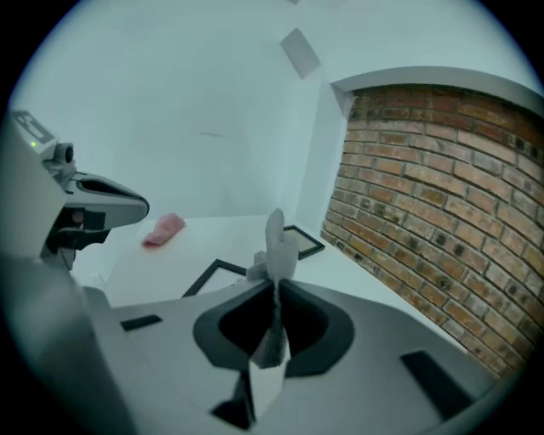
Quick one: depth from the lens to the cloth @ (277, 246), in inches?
Its depth is about 4.8 in.
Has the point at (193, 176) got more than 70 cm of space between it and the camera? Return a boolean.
False
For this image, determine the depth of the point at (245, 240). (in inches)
It's 14.2 in away.
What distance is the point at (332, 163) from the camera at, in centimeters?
Estimated at 58.2 cm.
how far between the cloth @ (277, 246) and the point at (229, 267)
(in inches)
I'd say 6.8 in.
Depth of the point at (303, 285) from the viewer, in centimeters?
Looks like 9.1 cm.
